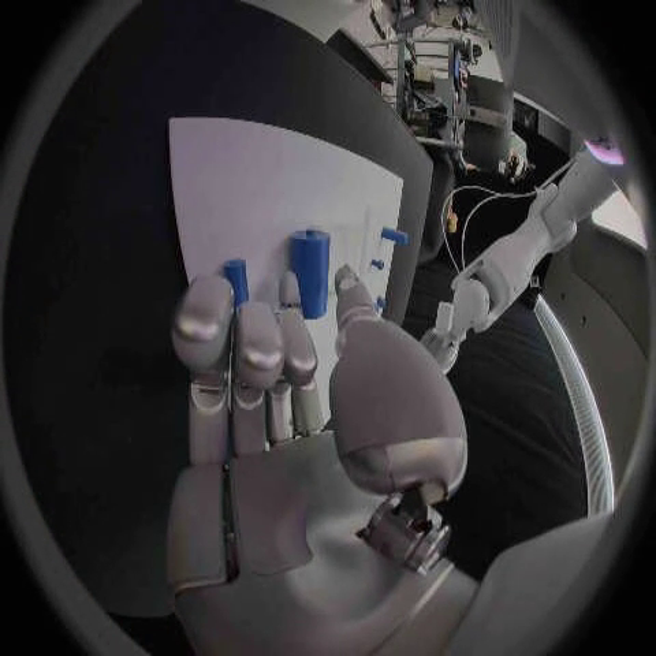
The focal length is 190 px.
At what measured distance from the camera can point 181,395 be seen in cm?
11.2

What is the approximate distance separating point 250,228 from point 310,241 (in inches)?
1.71

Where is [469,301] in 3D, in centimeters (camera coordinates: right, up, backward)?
(28.8, 4.1, -29.1)

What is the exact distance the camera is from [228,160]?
0.086 m

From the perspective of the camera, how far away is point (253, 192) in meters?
0.106

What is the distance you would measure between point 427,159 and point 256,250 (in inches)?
22.59

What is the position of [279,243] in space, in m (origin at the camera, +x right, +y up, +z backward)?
(-0.034, 0.054, -0.139)

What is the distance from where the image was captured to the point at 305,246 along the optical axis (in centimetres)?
12.9

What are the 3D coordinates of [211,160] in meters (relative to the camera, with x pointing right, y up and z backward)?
(-0.064, 0.077, -0.078)

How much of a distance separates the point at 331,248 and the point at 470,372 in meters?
1.351

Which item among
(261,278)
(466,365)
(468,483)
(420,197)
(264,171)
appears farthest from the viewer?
(466,365)

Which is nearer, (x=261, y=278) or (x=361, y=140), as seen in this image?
(x=261, y=278)

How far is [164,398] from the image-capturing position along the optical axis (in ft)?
0.335

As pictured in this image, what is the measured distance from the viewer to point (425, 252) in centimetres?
119.6

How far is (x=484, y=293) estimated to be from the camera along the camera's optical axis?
268 millimetres

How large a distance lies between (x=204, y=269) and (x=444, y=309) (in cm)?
38.6

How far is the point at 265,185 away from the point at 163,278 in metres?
0.084

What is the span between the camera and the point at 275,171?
0.112m

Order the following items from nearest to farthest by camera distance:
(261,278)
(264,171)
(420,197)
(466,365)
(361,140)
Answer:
(264,171), (261,278), (361,140), (420,197), (466,365)

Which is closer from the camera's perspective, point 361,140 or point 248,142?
point 248,142

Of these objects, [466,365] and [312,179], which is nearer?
[312,179]

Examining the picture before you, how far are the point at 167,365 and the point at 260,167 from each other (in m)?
0.126

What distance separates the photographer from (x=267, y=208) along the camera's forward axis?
119mm
